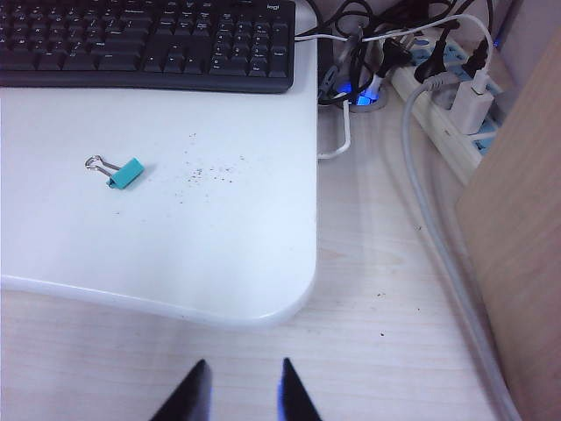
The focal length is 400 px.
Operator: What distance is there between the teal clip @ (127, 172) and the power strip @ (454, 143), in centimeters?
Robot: 31.0 cm
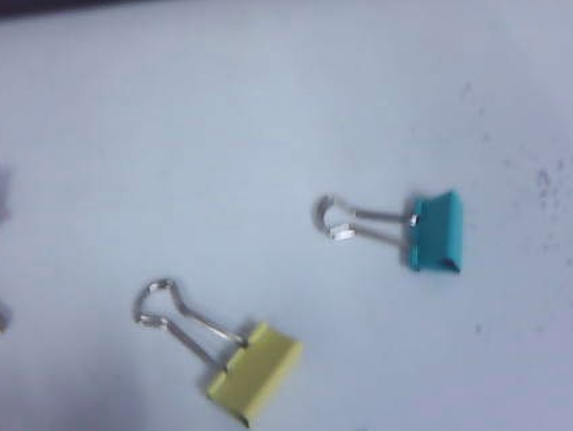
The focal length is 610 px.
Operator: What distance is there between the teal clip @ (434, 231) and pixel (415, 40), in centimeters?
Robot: 9.1 cm
